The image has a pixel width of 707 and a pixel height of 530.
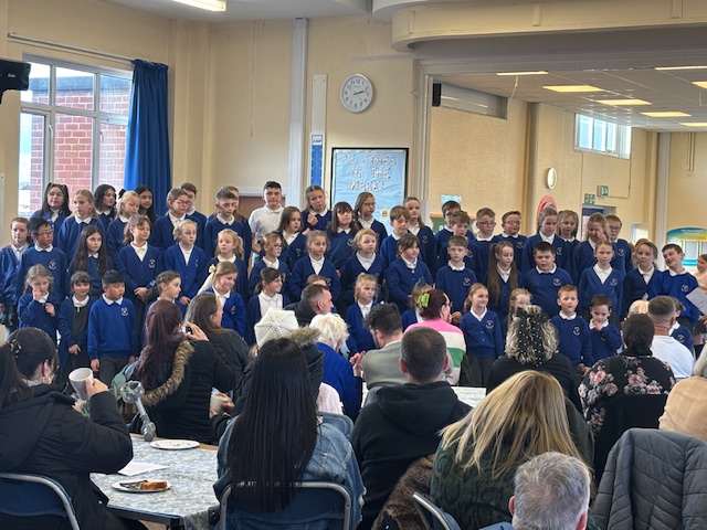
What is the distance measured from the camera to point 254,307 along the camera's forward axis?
8102 mm

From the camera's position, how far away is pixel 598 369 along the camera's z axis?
471 centimetres

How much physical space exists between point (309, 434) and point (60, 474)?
86 cm

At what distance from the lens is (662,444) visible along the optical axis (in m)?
3.22

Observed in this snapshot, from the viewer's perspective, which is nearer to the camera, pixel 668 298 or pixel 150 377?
pixel 150 377

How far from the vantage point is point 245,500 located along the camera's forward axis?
3.25m

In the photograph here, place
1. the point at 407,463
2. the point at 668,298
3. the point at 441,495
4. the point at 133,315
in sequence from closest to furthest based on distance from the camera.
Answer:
the point at 441,495, the point at 407,463, the point at 668,298, the point at 133,315

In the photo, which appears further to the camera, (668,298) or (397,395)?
(668,298)

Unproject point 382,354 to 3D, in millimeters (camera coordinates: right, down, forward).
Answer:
(135, 414, 4629)

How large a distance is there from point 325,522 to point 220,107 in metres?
9.62

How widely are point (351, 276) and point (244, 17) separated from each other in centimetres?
465

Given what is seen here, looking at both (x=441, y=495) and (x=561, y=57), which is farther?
(x=561, y=57)

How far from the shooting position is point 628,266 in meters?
9.63

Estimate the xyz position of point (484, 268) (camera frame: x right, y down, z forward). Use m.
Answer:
(1.19, 0.04, 9.13)

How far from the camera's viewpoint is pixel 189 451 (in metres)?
4.33

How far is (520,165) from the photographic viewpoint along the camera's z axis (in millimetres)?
15820

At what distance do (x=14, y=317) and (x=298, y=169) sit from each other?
4379mm

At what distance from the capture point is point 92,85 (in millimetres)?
11477

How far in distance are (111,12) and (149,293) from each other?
173 inches

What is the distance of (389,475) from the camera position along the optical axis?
372 centimetres

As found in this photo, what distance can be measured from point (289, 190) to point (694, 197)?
36.3ft

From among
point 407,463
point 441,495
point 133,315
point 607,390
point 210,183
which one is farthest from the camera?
point 210,183

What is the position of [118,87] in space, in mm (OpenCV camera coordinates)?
(-2763, -2087, 11844)
